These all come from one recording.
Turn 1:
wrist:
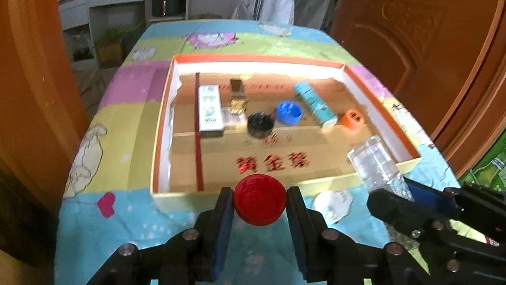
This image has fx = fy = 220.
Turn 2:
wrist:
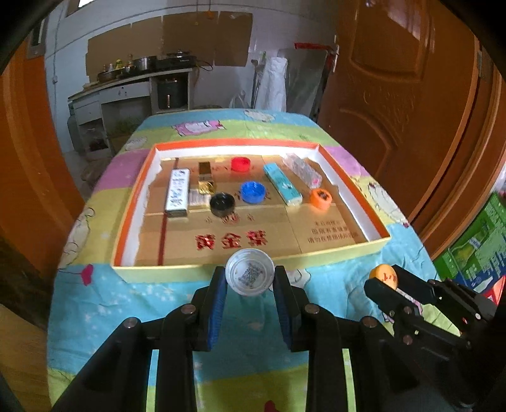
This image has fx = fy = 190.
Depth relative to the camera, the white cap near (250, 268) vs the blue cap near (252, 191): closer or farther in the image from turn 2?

closer

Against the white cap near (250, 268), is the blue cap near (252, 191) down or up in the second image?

up

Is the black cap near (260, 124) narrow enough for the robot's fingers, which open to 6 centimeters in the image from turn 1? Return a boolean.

true

